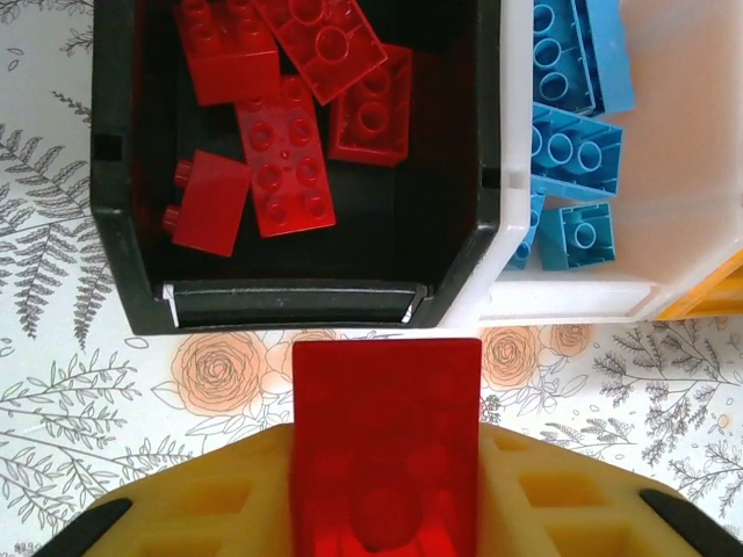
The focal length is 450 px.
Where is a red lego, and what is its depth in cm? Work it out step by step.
Pixel: (387, 418)
Edge pixels: (294, 447), (477, 447)
Size in the image = 477 − 294 = 183 px
Real size ≈ 3.1 cm
Depth = focal length × real size ÷ size in the image = 450 × 3.1 ÷ 183 = 7.6 cm
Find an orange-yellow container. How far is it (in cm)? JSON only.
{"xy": [708, 296], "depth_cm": 22.5}
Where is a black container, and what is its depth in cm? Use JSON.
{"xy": [290, 304], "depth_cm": 16.6}
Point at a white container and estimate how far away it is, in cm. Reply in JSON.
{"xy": [569, 299], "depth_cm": 20.4}
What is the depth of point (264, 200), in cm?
18.2
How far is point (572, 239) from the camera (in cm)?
22.6
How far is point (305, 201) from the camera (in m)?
0.186
